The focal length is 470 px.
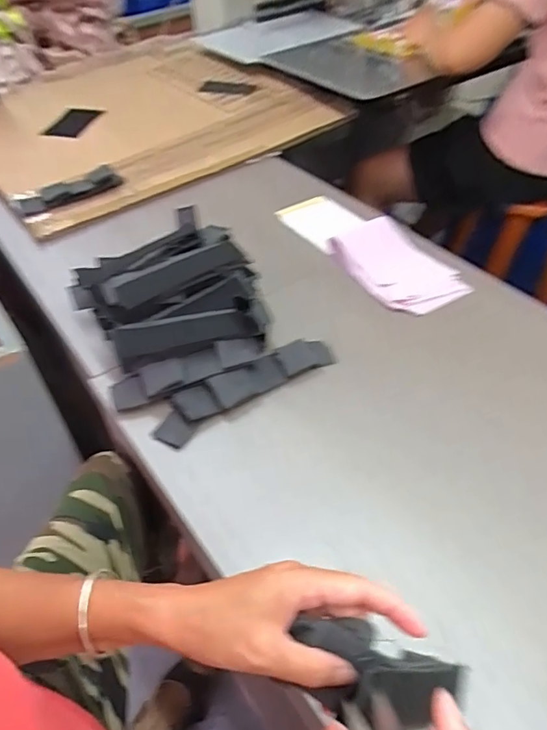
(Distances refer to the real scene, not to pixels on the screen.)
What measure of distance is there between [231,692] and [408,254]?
0.934 metres

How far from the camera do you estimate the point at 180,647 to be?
0.244 meters

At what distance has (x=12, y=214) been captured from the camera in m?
0.922

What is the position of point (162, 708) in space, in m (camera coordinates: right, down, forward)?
(-0.242, 0.750, 0.915)

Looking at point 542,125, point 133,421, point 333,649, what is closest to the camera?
point 333,649

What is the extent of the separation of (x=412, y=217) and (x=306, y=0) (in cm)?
67.8

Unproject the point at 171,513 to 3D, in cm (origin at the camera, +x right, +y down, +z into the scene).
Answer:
(-12.0, 17.2, 51.4)

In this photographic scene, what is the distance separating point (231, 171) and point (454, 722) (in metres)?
1.041

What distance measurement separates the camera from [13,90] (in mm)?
1426

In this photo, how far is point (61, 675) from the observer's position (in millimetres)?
414

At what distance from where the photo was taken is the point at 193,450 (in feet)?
1.829

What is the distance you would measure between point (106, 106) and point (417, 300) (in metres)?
0.965

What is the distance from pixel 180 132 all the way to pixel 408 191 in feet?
2.259

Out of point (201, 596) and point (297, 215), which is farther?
point (297, 215)

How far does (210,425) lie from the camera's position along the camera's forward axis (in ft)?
1.896

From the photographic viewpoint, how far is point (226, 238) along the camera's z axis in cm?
71.3

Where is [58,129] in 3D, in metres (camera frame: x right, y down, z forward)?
(-0.529, -0.555, 1.182)

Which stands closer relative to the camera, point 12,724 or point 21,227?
point 12,724

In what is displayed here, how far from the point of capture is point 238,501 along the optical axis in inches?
21.20

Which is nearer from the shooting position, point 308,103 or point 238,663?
point 238,663

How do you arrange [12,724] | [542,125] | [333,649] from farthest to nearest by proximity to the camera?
[542,125], [333,649], [12,724]

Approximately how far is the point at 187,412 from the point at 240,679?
72.8 cm

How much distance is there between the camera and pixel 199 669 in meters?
0.948
